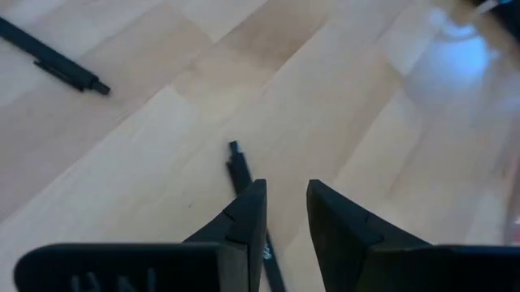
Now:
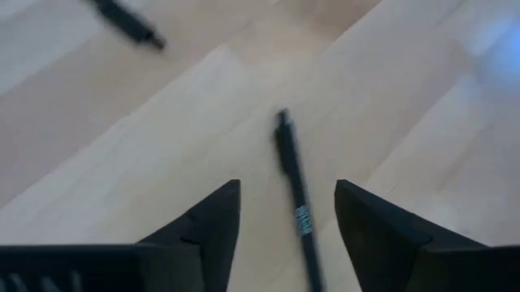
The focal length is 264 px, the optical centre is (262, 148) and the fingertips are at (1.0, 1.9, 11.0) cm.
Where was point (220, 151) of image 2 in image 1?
[175, 186]
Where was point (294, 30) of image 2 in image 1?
[238, 65]
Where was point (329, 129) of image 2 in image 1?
[280, 153]
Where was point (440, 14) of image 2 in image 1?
[374, 35]
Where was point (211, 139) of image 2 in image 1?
[165, 175]
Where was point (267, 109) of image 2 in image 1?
[218, 140]
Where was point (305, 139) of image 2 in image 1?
[258, 168]
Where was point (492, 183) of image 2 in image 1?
[433, 186]
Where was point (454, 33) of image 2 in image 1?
[387, 52]
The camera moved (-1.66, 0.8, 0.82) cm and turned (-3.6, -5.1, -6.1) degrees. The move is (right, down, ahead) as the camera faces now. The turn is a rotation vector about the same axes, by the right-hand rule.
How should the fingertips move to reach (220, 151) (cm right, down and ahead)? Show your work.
In image 1: (175, 186)
Lens distortion: small
With the camera's turn undone = (175, 186) rotated by (3.6, 5.1, 6.1) degrees = (198, 161)
Shift in x = 198 − 220 = -22 px
Pixels from centre = 198 − 262 = -64 px
Depth = (focal length × move right − pixels from centre × move ahead) / shift = (264 × (-1.66) − (-64) × 0.82) / (-22) = (-438.24 − (-52.48)) / (-22) = -385.76 / (-22) = 17.5 cm
Right of the camera = (x − centre x) × depth / focal length = (220 − 262) × 17.5 / 264 = -2.8 cm
Down from the camera = (y − centre y) × depth / focal length = (151 − 148) × 17.5 / 264 = 0.2 cm
Offset = (right, down, depth) − fingertips = (-2.8, 0.2, 17.5) − (1.0, 1.9, 11.0) = (-3.8, -1.7, 6.5) cm
Between the fingers? no
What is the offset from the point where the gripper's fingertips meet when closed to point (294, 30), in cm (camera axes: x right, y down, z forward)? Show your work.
In image 1: (238, 65)
Lens distortion: small
With the camera's turn undone = (238, 65) rotated by (3.6, 5.1, 6.1) degrees = (271, 46)
Shift in x = 271 − 294 = -23 px
Pixels from centre = 271 − 262 = 9 px
Depth = (focal length × move right − pixels from centre × move ahead) / shift = (264 × (-1.66) − 9 × 0.82) / (-23) = (-438.24 − 7.38) / (-23) = -445.62 / (-23) = 19.4 cm
Right of the camera = (x − centre x) × depth / focal length = (294 − 262) × 19.4 / 264 = 2.4 cm
Down from the camera = (y − centre y) × depth / focal length = (30 − 148) × 19.4 / 264 = -8.7 cm
Offset = (right, down, depth) − fingertips = (2.4, -8.7, 19.4) − (1.0, 1.9, 11.0) = (1.4, -10.6, 8.4) cm
Between the fingers? no
